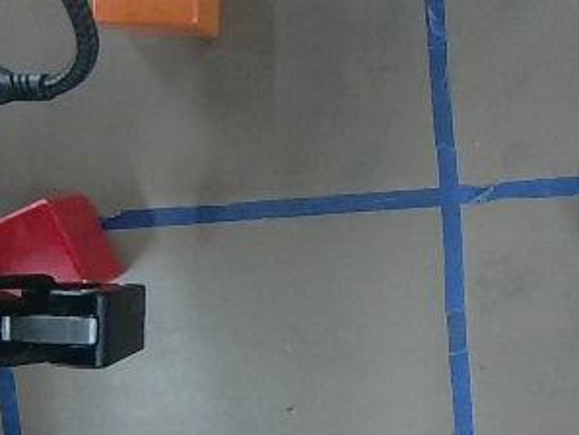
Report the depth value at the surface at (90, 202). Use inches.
roughly 19.6 in
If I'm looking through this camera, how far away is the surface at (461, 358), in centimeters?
roughly 47.7 cm
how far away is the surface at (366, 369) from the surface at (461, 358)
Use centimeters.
roughly 5.2 cm
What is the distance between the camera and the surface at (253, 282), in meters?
roughly 0.489 m
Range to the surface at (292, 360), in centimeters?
roughly 49.0 cm
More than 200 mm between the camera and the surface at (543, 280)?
yes
